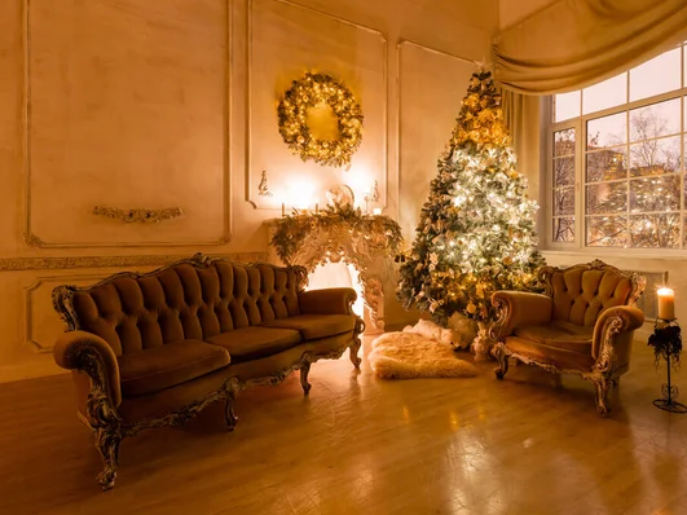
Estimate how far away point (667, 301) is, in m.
3.03
